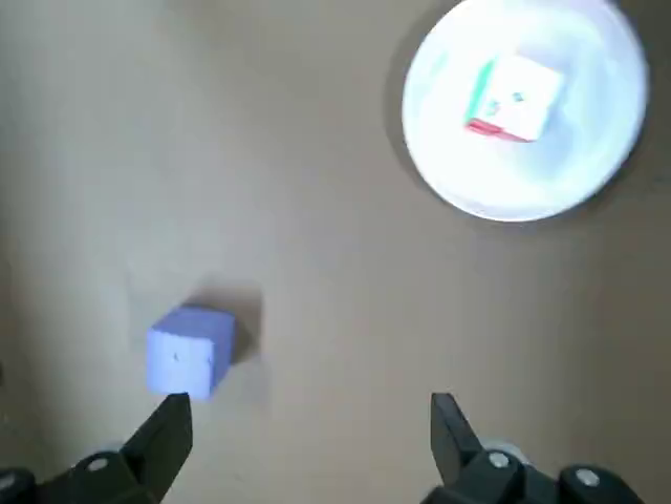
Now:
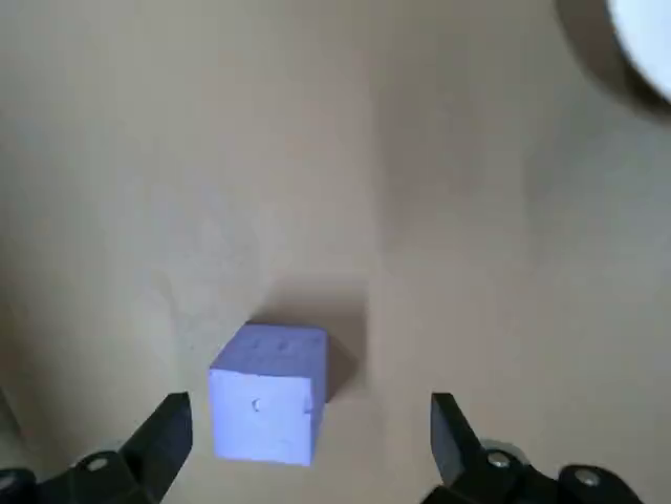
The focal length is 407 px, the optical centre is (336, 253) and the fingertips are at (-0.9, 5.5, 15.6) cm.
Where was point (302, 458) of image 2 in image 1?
[203, 393]
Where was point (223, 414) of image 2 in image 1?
[155, 359]
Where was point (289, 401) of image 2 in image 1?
[199, 355]
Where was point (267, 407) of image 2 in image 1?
[185, 358]
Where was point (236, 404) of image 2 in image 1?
[164, 354]
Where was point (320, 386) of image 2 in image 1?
[225, 351]
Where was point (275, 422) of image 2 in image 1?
[188, 368]
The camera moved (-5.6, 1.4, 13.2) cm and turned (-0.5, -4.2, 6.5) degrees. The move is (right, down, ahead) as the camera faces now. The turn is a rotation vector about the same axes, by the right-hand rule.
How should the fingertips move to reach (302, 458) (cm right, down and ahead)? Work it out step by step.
In image 1: (203, 393)
Lens distortion: small
Corrected for the turn = (203, 393) rotated by (0.5, 4.2, -6.5) degrees = (252, 399)
Disparity in y = 399 - 458 = -59 px
Pixels from centre = 399 - 253 = 146 px
Depth = (focal length * move down - pixels from centre * move ahead) / disparity = (407 * 1.4 - 146 * 13.2) / (-59) = (569.8 - 1927.2) / (-59) = -1357.4 / (-59) = 23.0 cm
Right of the camera = (x - centre x) * depth / focal length = (302 - 336) * 23.0 / 407 = -1.9 cm
Down from the camera = (y - centre y) * depth / focal length = (458 - 253) * 23.0 / 407 = 11.6 cm
Offset = (right, down, depth) - fingertips = (-1.9, 11.6, 23.0) - (-0.9, 5.5, 15.6) = (-1.0, 6.1, 7.4) cm
Between the fingers? no
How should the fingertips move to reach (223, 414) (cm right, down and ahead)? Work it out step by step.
In image 1: (155, 359)
Lens distortion: small
Corrected for the turn = (155, 359) rotated by (0.5, 4.2, -6.5) degrees = (202, 370)
Disparity in y = 370 - 414 = -44 px
Pixels from centre = 370 - 253 = 117 px
Depth = (focal length * move down - pixels from centre * move ahead) / disparity = (407 * 1.4 - 117 * 13.2) / (-44) = (569.8 - 1544.4) / (-44) = -974.6 / (-44) = 22.2 cm
Right of the camera = (x - centre x) * depth / focal length = (223 - 336) * 22.2 / 407 = -6.2 cm
Down from the camera = (y - centre y) * depth / focal length = (414 - 253) * 22.2 / 407 = 8.8 cm
Offset = (right, down, depth) - fingertips = (-6.2, 8.8, 22.2) - (-0.9, 5.5, 15.6) = (-5.3, 3.3, 6.6) cm
Between the fingers? no
